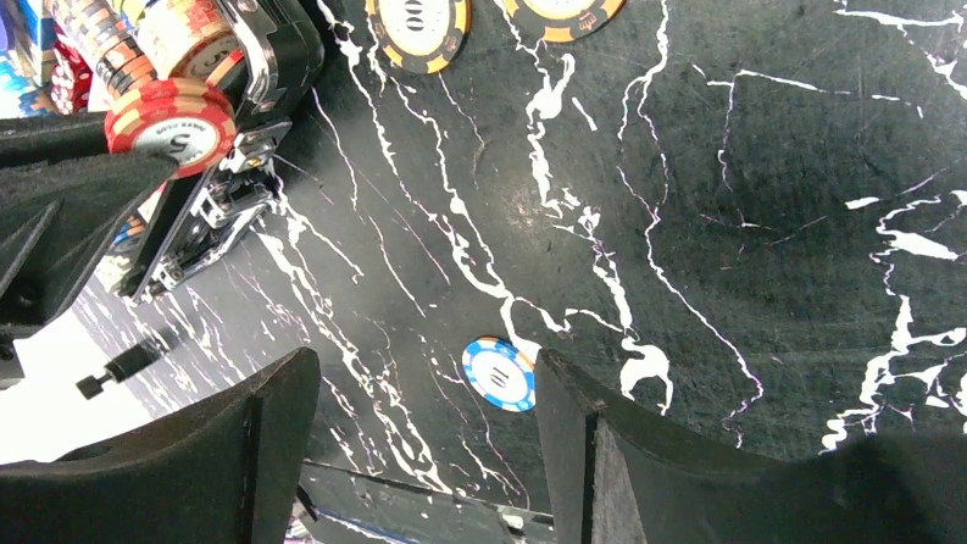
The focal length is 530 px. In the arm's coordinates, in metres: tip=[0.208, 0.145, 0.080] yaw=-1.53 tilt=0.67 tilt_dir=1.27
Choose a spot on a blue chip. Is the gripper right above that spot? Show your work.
Blue chip: at (498, 368)
Going straight down, the gripper lands at: (539, 252)
Offset right in the image ~ -0.012 m
Offset up in the image ~ -0.066 m
Image right, in the arm's axes = (cos(yaw), sin(yaw)) = (cos(-1.53), sin(-1.53)) = (0.041, -0.999)
Image up, in the arm's axes = (-sin(yaw), cos(yaw)) = (0.999, 0.041)
Move = offset right * image right + offset up * image up = -0.012 * (0.041, -0.999) + (-0.066) * (0.999, 0.041) = (-0.066, 0.009) m
New position = tip + move = (0.208, 0.145) + (-0.066, 0.009) = (0.142, 0.154) m
Length of the move = sqrt((-0.066)**2 + 0.009**2) = 0.067 m
Lined up (within 0.02 m)? 0.067 >= 0.02, so no
